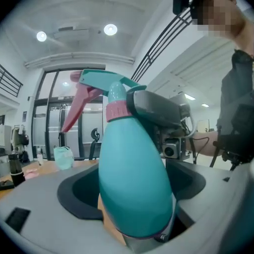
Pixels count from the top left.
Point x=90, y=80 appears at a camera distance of 102 millimetres.
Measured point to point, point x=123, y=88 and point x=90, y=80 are 62 millimetres apart.
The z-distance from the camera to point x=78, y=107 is 98 millimetres.
